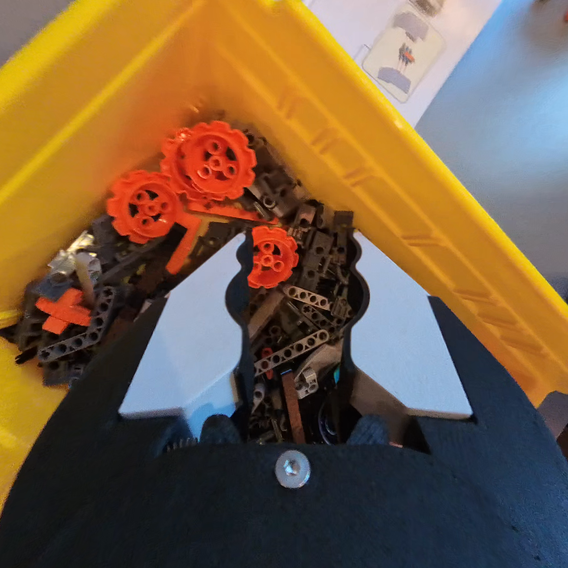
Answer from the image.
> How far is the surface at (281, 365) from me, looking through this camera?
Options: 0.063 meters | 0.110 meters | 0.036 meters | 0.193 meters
0.193 meters
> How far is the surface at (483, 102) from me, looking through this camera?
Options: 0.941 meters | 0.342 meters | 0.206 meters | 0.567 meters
0.206 meters
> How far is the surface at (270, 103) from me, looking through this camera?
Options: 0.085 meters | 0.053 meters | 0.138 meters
0.138 meters
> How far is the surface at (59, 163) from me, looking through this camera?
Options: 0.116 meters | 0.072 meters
0.116 meters
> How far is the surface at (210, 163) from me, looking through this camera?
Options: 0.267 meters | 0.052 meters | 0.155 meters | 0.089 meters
0.155 meters
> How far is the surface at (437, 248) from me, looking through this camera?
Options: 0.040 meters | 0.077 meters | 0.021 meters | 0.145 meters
0.145 meters
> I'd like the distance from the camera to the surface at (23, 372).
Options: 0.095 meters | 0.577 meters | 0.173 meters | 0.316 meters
0.173 meters
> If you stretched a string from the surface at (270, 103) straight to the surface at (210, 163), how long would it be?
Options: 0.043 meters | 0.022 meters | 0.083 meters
0.043 meters
